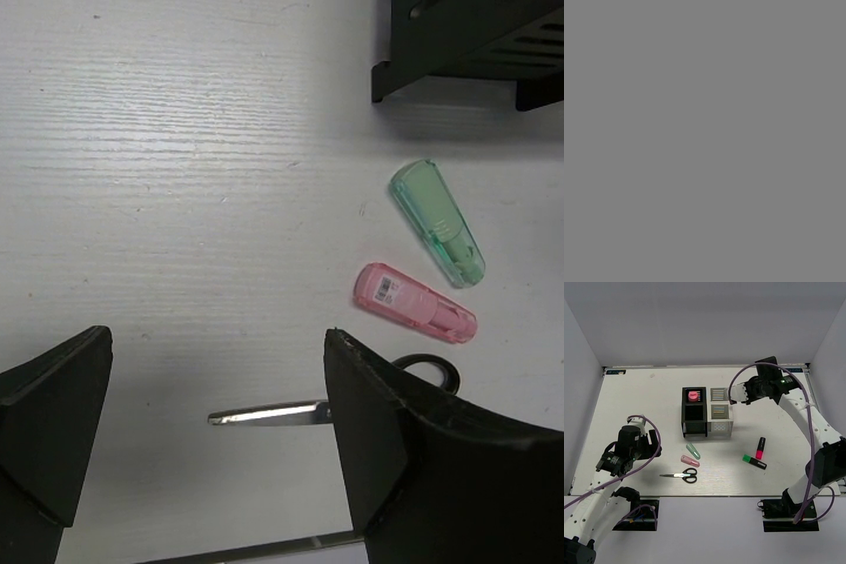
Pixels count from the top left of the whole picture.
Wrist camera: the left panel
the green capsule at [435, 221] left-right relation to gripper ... right
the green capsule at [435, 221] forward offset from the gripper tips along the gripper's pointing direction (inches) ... 5
